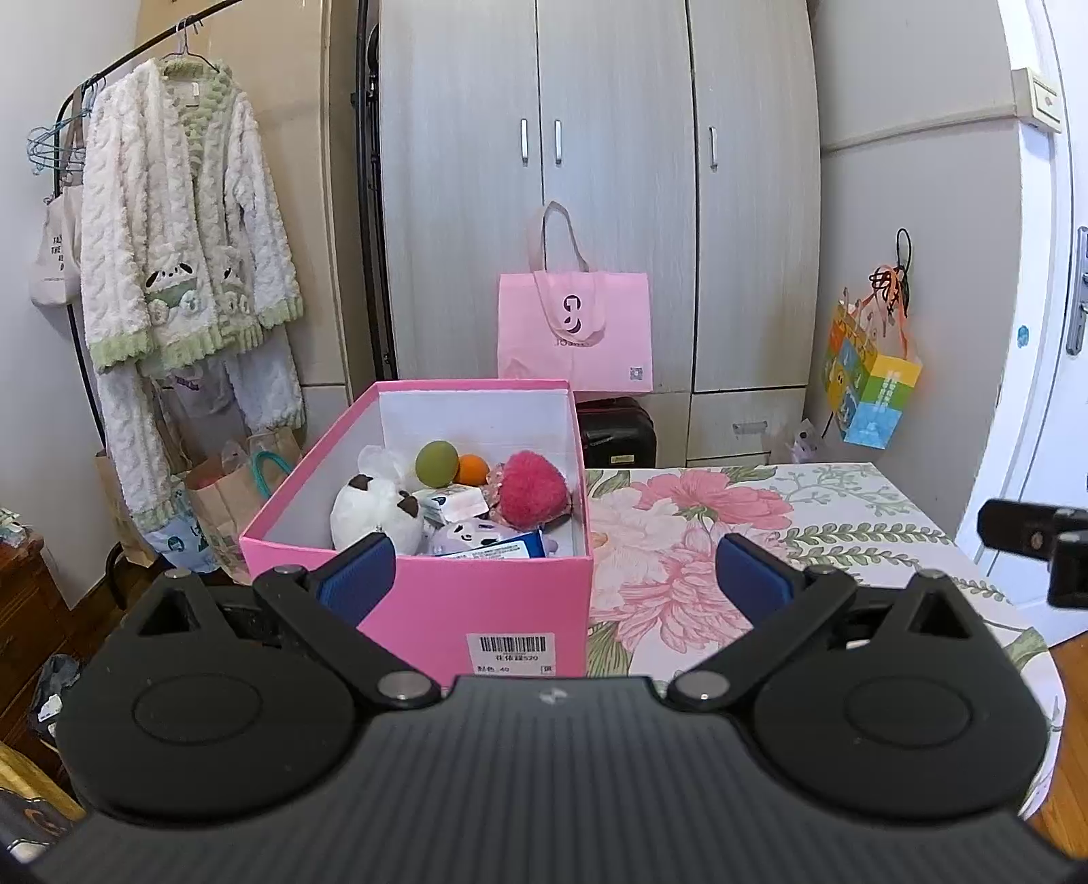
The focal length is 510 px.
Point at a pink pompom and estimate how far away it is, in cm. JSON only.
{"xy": [534, 490], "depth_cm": 41.0}
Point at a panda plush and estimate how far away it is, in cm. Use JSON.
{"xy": [375, 506], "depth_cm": 35.9}
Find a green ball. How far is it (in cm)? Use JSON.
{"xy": [436, 462], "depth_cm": 45.0}
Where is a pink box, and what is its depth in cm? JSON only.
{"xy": [476, 598], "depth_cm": 25.1}
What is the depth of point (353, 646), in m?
0.067
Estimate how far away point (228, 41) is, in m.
0.838
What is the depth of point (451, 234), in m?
1.024
